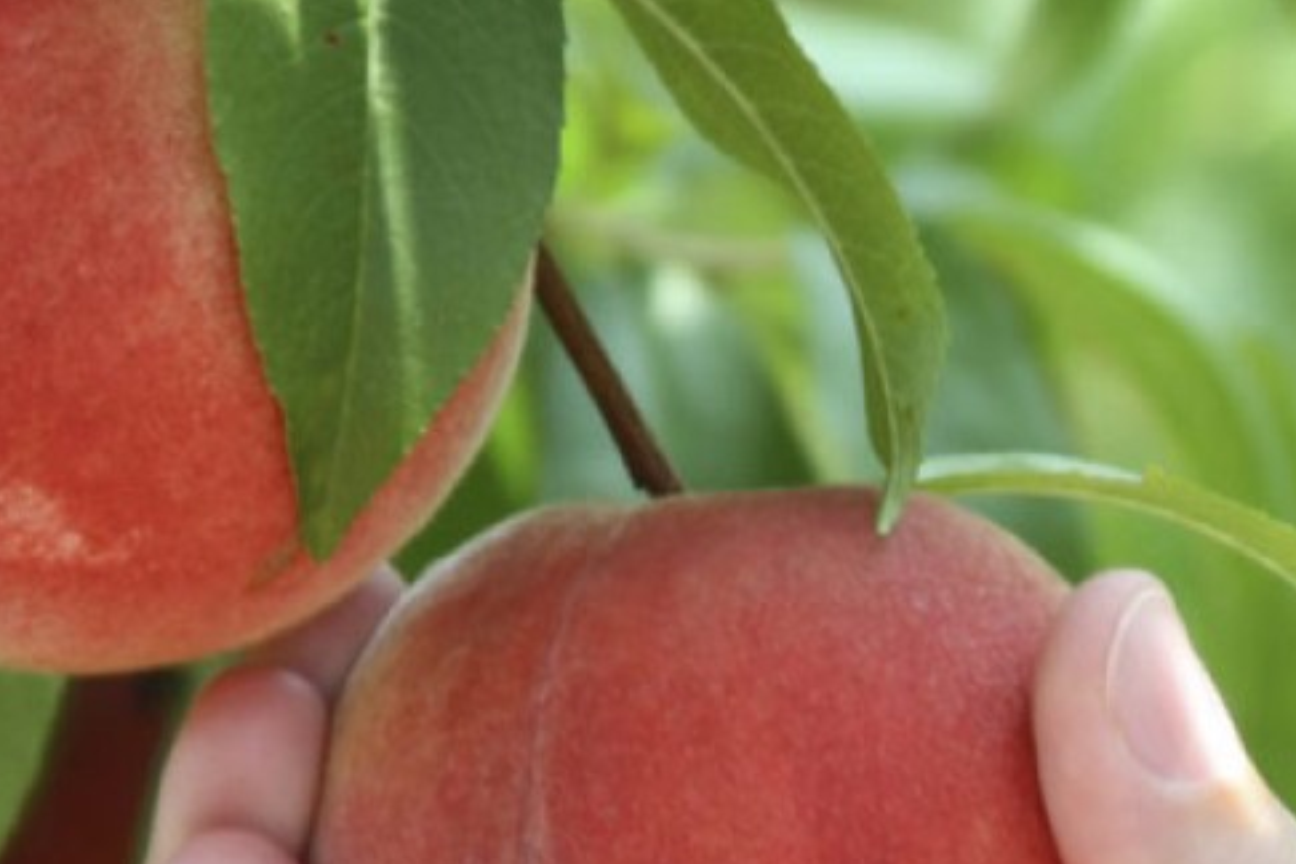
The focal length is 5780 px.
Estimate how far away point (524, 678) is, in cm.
48.9
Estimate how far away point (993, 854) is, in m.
0.484
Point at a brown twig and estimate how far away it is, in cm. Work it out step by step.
Location: (601, 380)
Edge pixels: (537, 249), (665, 494)
Span in pixels = √((665 - 537)² + (494 - 249)²) = 276 px
Actual span ≈ 2.5 cm
Distance = focal length · actual span / span in pixels = 5780 · 2.5 / 276 = 52.4 cm
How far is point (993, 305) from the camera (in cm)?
63.7
